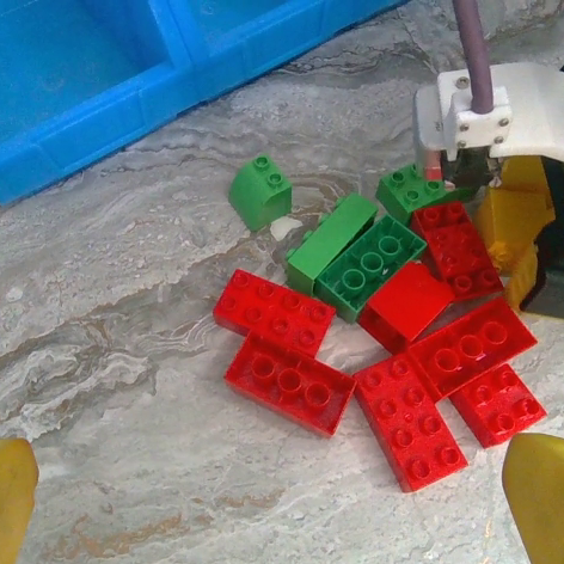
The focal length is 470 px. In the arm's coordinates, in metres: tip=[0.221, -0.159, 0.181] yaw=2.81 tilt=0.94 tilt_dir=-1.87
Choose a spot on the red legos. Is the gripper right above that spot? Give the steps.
Red legos: at (405, 304)
Where the gripper would land: (281, 508)
Offset right in the image ≈ 0.070 m
Offset up in the image ≈ 0.098 m
Image right, in the arm's axes = (cos(yaw), sin(yaw)) = (cos(2.81), sin(2.81)) = (-0.946, 0.326)
Image up, in the arm's axes = (-sin(yaw), cos(yaw)) = (-0.326, -0.946)
Move = offset right * image right + offset up * image up = 0.070 * (-0.946, 0.326) + 0.098 * (-0.326, -0.946) = (-0.098, -0.070) m
New position = tip + move = (0.221, -0.159) + (-0.098, -0.070) = (0.123, -0.229) m
Length of the move = sqrt((-0.098)^2 + (-0.070)^2) = 0.120 m
Lined up (within 0.02 m)? 0.120 >= 0.02, so no
